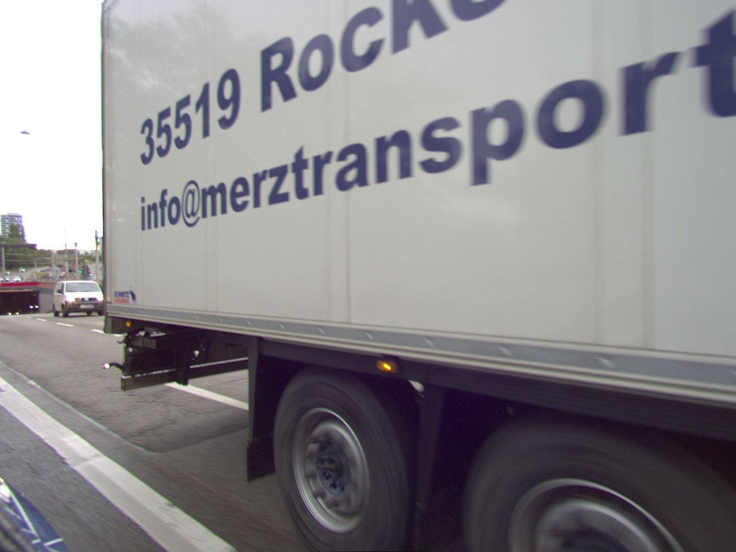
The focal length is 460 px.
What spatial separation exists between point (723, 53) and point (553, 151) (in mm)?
476

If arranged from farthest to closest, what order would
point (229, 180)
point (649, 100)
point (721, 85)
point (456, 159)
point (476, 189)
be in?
point (229, 180)
point (456, 159)
point (476, 189)
point (649, 100)
point (721, 85)

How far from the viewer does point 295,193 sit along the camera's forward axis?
7.13ft

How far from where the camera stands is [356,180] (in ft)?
6.99

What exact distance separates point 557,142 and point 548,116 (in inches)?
3.2

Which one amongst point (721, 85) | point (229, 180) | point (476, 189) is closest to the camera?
point (721, 85)

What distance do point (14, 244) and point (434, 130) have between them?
4816cm

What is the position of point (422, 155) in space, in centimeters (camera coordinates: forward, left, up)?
(184, -22, 47)

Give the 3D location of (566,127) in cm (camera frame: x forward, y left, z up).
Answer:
(132, -58, 42)

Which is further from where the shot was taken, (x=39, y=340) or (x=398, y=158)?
(x=39, y=340)

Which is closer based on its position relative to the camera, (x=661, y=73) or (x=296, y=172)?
(x=661, y=73)

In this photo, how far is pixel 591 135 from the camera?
4.17 feet

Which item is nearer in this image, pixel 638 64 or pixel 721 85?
pixel 721 85

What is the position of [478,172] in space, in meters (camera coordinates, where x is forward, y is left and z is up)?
(1.50, -0.36, 0.33)

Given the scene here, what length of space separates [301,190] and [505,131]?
0.98 meters

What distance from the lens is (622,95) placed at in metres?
1.26

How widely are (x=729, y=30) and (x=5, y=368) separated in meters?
10.1

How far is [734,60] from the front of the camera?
1.12 m

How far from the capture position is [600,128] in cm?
128

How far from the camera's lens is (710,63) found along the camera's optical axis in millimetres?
1111

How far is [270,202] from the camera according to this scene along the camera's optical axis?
2584 mm

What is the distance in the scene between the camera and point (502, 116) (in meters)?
1.52

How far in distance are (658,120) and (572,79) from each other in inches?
11.6
